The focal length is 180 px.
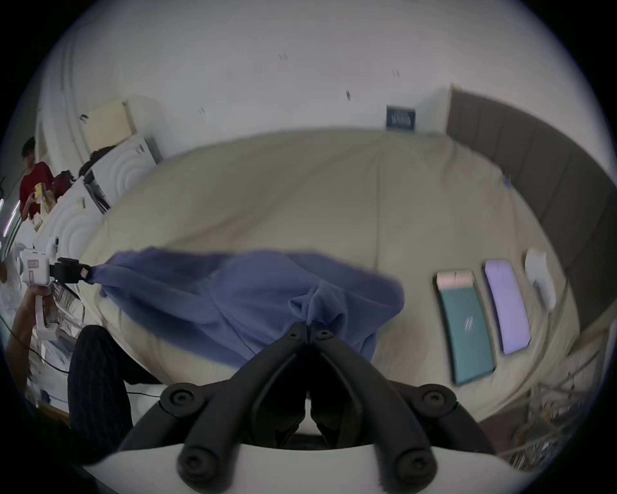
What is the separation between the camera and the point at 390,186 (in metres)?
0.380

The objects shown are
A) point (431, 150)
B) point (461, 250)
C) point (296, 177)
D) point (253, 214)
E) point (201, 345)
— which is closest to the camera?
point (201, 345)

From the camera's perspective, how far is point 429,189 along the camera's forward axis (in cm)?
35.9

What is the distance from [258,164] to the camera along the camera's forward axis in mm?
544

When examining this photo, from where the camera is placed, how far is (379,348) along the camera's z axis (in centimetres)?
18.5

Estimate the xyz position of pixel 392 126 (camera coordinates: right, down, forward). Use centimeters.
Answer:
(49.7, -71.8, 85.7)

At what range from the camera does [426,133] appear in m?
0.819

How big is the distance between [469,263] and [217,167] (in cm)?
79.2

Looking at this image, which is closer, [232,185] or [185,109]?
[232,185]

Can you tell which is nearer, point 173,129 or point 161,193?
point 161,193

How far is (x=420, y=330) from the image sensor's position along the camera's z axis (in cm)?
18.8

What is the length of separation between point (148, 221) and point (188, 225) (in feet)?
0.741

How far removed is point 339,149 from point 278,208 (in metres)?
0.365

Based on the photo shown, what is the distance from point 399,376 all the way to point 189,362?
0.275m

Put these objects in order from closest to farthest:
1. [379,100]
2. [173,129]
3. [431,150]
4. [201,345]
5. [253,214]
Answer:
[201,345] → [253,214] → [431,150] → [379,100] → [173,129]

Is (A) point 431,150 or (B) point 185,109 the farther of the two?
(B) point 185,109

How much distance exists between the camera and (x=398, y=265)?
9.96 inches

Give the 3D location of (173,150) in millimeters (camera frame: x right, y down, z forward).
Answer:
(-1170, -839, 1139)

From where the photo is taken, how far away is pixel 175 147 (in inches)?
44.01

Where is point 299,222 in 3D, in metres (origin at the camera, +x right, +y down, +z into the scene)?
(-0.017, -0.047, 0.334)

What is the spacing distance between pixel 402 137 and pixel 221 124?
3.722ft

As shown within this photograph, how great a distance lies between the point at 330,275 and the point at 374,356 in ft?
0.391

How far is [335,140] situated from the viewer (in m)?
0.649
